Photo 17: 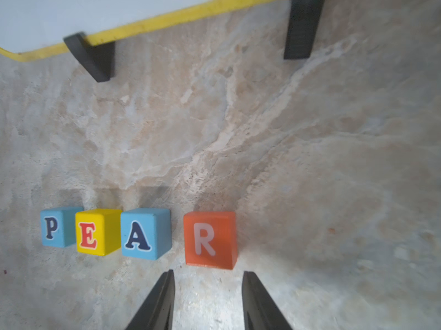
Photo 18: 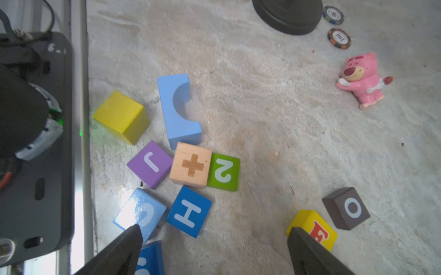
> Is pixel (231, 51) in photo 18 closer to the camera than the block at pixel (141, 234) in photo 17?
Nope.
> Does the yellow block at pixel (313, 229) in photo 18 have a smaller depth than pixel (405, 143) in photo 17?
Nope.
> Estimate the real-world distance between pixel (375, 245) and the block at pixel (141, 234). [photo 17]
Around 13.5 cm.
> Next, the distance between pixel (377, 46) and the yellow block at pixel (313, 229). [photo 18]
Around 32.8 cm.
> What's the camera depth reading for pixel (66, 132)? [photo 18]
Around 14.3 cm.
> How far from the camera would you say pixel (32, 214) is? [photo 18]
Around 11.7 cm.
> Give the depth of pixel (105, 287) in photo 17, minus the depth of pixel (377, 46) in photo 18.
-11.4 cm.
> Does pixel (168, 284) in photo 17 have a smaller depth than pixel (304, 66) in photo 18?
Yep.
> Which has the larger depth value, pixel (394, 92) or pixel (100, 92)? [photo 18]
Pixel (394, 92).
